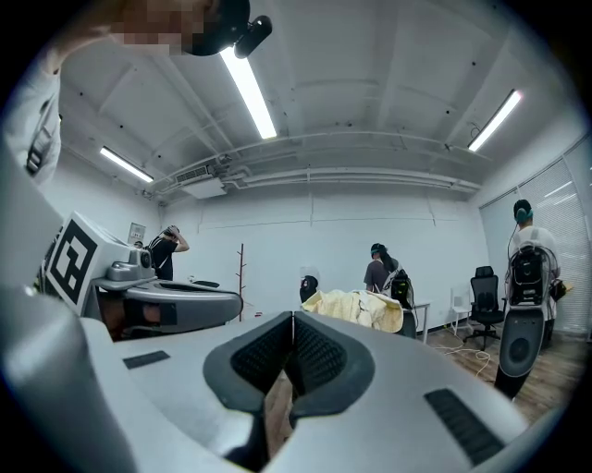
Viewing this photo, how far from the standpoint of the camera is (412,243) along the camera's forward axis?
2.028 metres

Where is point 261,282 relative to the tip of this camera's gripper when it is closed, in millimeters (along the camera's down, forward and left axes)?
(681, 2188, 599)

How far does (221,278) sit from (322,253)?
192.4 centimetres

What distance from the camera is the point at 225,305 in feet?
0.423

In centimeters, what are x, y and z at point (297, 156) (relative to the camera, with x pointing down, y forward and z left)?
(-161.3, 247.8, -1.3)

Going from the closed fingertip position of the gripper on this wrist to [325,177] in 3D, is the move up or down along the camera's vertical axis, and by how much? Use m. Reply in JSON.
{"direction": "up", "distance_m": 1.028}

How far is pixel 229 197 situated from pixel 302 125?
2.041m

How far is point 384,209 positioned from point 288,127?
7.306 feet

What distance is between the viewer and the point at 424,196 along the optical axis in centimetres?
217.5

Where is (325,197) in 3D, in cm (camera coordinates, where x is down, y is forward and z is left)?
(-77.5, 246.9, -52.0)

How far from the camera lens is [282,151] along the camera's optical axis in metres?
2.128

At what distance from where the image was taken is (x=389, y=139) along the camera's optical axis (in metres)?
1.990

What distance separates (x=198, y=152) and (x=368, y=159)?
3407mm

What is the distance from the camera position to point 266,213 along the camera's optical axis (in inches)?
101.33

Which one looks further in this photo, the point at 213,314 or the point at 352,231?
the point at 352,231

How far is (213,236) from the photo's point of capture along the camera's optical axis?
2.666 meters

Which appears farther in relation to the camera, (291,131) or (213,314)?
(291,131)

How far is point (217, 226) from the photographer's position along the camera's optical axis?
2.705m

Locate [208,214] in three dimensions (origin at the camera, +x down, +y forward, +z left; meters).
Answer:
(-0.559, 2.831, 1.993)

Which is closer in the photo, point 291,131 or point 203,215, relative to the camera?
point 291,131

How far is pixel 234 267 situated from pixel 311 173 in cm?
209.9

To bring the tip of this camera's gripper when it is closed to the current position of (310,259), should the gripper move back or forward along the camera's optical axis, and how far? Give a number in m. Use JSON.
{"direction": "forward", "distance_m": 2.158}

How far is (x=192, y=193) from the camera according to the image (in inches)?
99.53

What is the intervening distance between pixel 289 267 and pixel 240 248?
3.203 ft

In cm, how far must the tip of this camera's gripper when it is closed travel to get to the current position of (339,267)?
220.8

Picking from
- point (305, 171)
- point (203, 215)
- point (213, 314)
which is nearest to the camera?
point (213, 314)

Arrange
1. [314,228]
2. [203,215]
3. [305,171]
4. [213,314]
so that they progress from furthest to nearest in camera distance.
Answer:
[203,215] > [314,228] > [305,171] > [213,314]
